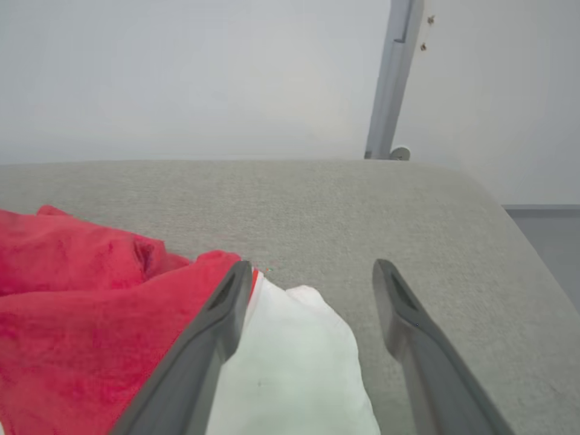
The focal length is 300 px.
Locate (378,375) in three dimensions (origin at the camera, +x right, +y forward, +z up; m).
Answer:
(0.057, 0.189, -0.101)

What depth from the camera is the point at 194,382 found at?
0.217ft

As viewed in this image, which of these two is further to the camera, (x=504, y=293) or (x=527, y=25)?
(x=527, y=25)

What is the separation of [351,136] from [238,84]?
209mm

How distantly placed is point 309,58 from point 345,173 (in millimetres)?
209

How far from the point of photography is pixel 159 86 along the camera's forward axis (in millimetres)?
464

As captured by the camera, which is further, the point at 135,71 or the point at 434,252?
the point at 135,71

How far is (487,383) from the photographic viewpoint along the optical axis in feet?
0.609

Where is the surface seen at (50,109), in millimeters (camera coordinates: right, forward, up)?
(-381, 480, 173)

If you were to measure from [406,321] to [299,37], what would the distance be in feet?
1.466

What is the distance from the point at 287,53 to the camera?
0.437 metres

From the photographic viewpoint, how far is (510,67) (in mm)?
497

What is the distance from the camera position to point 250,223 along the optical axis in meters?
0.280

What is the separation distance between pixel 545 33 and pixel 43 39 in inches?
30.25

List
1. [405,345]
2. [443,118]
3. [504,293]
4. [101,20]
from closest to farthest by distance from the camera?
[405,345], [504,293], [101,20], [443,118]

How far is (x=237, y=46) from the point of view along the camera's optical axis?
427 mm

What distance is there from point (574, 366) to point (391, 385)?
0.137 meters

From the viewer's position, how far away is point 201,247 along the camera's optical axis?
0.259m

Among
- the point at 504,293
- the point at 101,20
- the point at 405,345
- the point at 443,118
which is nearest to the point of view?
the point at 405,345

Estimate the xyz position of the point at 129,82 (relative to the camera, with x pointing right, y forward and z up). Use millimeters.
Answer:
(-242, 457, 204)

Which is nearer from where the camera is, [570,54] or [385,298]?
[385,298]

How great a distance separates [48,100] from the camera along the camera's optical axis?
471 mm

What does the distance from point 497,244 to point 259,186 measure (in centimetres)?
24.4
